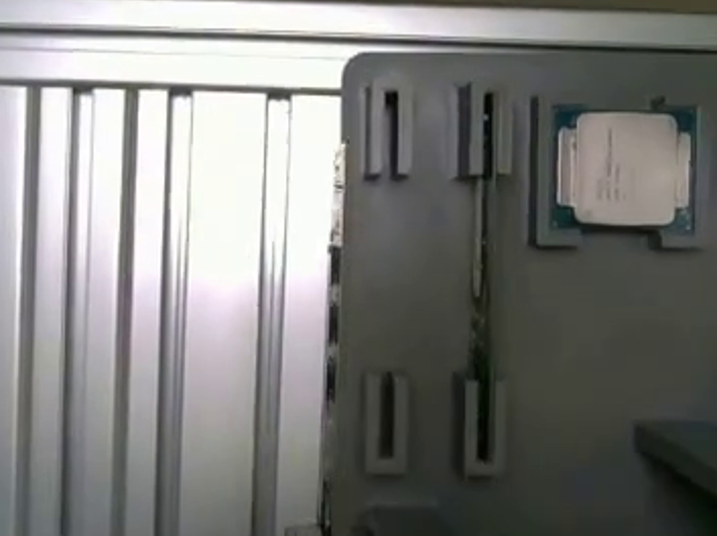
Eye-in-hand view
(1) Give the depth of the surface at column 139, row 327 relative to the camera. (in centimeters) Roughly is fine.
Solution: That's 32 cm.
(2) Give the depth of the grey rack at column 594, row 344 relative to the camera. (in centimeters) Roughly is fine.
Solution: That's 32 cm.
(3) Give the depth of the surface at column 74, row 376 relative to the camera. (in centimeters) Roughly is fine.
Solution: That's 32 cm.
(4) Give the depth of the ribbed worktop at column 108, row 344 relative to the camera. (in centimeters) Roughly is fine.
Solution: That's 32 cm.
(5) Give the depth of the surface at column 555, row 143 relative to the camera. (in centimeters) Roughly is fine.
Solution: That's 31 cm.
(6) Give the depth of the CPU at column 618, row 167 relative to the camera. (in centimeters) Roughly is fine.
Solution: That's 31 cm.
